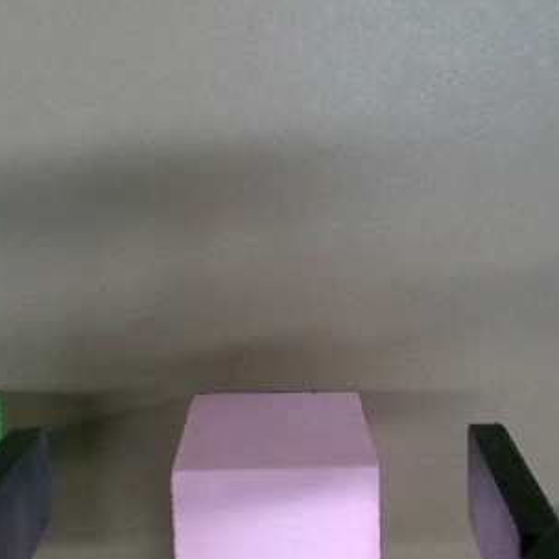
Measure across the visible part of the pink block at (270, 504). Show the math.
Actual size: about 6.1 cm
Endpoints: (172, 504), (379, 504)
Apparent size = 379 - 172 = 207 px
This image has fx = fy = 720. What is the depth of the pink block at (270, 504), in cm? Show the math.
Depth = focal length * actual size / apparent size = 720 * 6.1 / 207 = 21.2 cm
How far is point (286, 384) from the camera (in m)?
0.27
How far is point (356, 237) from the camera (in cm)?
26.1
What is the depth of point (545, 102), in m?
0.26
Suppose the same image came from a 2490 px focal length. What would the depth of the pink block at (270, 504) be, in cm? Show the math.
Depth = focal length * actual size / apparent size = 2490 * 6.1 / 207 = 73.4 cm
